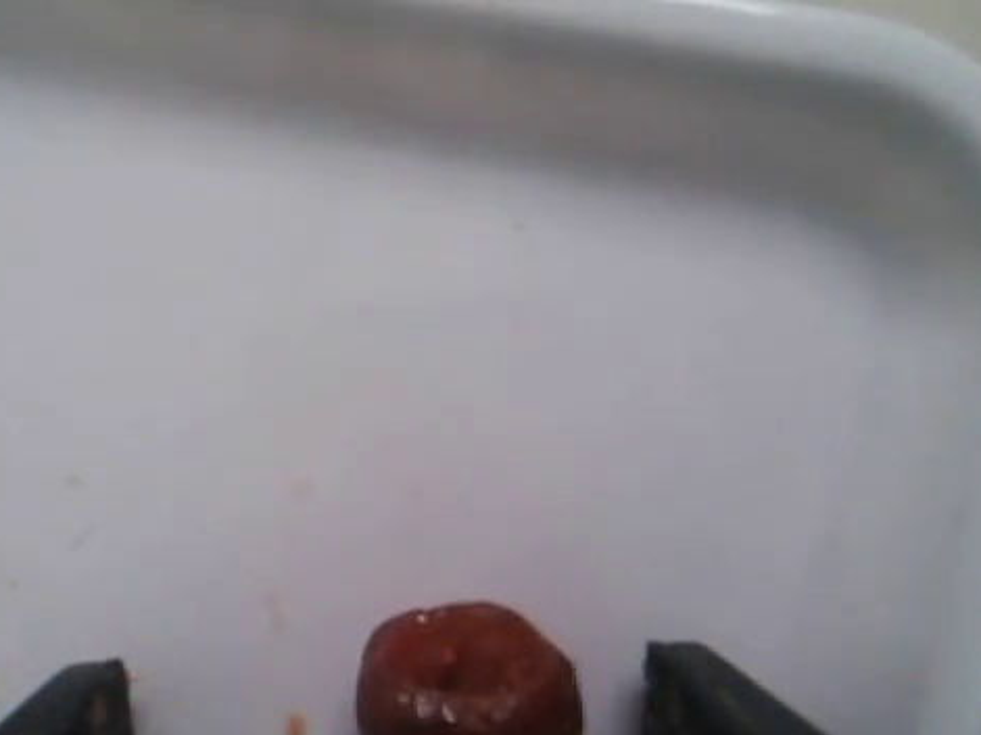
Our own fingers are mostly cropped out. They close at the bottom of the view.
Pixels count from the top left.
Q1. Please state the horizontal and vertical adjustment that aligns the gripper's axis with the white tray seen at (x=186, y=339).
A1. 2.3 centimetres left, 4.2 centimetres up

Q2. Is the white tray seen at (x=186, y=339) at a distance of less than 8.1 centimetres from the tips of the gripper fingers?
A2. yes

